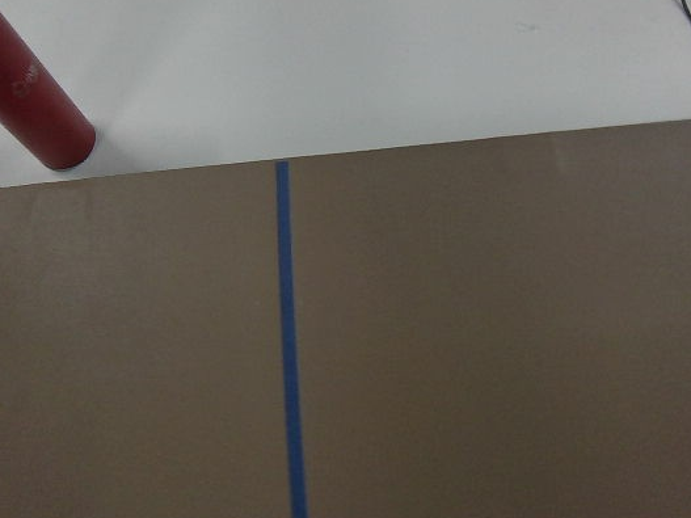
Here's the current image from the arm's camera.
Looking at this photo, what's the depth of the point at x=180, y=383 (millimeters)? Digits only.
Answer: 436
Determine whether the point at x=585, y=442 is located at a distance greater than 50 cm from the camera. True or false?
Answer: false
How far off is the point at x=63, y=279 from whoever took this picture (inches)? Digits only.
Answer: 18.9
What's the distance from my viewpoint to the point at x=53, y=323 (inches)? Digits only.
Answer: 18.4
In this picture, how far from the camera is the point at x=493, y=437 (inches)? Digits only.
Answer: 15.4
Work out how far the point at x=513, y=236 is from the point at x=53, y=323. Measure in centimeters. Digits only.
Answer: 35.2
